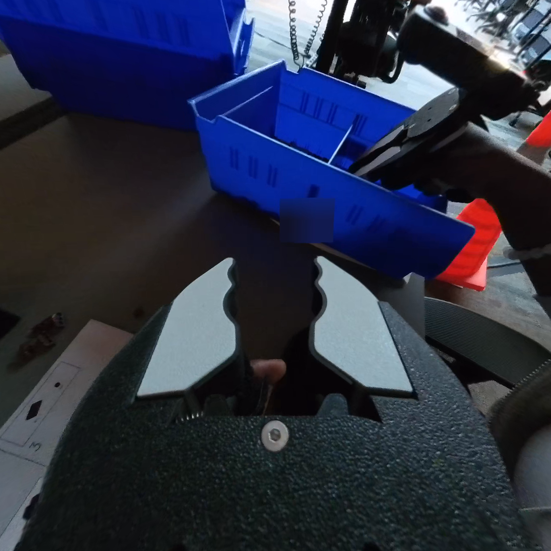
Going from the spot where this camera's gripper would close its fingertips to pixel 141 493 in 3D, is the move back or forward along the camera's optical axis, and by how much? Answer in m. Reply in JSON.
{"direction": "back", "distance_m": 0.102}

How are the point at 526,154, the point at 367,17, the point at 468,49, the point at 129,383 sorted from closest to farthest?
the point at 129,383
the point at 468,49
the point at 526,154
the point at 367,17

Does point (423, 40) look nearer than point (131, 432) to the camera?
No

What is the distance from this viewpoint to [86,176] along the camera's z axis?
0.29m

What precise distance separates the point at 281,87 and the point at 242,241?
258 mm

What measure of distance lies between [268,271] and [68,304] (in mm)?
193

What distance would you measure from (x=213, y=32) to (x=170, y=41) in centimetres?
5.5

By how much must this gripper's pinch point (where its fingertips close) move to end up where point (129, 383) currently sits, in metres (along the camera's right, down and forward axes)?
(-0.041, 0.039, -0.080)

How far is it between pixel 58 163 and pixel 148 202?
0.429 ft

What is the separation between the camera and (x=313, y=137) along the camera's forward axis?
0.38m

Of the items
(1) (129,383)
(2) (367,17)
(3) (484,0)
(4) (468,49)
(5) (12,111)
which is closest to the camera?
(1) (129,383)

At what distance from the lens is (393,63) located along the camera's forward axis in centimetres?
141.0

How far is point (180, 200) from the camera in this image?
0.30 meters

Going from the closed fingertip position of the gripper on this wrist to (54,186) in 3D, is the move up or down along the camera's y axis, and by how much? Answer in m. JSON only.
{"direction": "up", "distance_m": 0.098}

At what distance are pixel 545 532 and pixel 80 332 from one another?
39.9cm

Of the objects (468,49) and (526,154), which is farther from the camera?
(526,154)

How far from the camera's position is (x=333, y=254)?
294 millimetres

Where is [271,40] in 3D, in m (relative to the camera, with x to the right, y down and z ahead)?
(-0.041, -2.479, 2.436)

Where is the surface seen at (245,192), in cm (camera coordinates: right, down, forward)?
(-3.6, -10.0, 27.8)

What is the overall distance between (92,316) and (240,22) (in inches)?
17.90

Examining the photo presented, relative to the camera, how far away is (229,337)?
0.257ft

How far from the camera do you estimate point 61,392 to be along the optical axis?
0.18 metres

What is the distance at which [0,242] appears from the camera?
232 millimetres

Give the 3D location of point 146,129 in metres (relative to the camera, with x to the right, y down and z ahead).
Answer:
(-0.201, -0.227, 0.360)

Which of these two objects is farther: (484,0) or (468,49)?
(484,0)

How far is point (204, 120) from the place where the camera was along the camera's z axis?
0.736 feet

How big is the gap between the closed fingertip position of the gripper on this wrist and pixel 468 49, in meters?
0.23
